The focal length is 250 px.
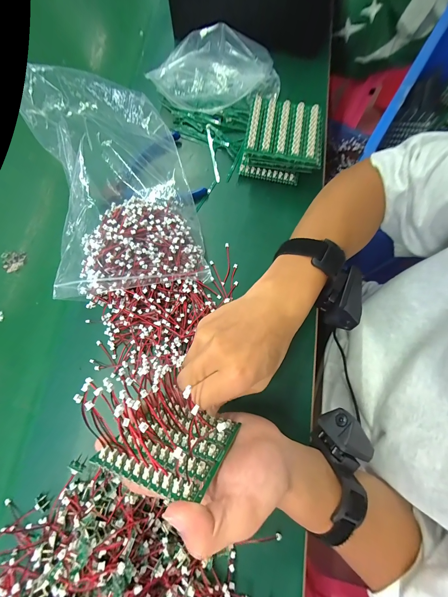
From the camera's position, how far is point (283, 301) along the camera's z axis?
0.715 ft

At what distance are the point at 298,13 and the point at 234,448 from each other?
67.9 centimetres

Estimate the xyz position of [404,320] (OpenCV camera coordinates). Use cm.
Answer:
(22.7, 2.7, 31.5)

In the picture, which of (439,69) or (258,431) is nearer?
(258,431)

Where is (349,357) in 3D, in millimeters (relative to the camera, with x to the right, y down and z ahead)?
(183, 87, 369)

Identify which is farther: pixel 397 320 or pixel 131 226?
pixel 397 320

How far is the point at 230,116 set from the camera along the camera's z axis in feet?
1.190

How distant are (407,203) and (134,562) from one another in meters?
0.418

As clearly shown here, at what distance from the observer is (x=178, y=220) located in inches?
11.66

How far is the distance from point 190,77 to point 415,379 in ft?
1.592

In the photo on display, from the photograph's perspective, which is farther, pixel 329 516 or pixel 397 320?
pixel 397 320

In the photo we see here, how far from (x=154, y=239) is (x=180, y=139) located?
18.6cm

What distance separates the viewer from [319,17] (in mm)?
435

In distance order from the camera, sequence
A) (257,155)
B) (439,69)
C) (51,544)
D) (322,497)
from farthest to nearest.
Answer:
(439,69)
(257,155)
(51,544)
(322,497)

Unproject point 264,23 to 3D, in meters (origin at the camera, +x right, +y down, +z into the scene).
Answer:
(0.083, -0.570, 0.522)

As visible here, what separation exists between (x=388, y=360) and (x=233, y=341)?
0.271 meters

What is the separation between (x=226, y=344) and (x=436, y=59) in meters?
0.835

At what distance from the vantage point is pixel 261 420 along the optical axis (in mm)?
228

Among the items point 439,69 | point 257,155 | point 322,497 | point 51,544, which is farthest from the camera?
point 439,69

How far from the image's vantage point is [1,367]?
2.382 ft

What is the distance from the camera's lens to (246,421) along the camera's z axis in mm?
226

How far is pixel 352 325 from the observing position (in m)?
0.247

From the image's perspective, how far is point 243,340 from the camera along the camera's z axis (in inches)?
7.45
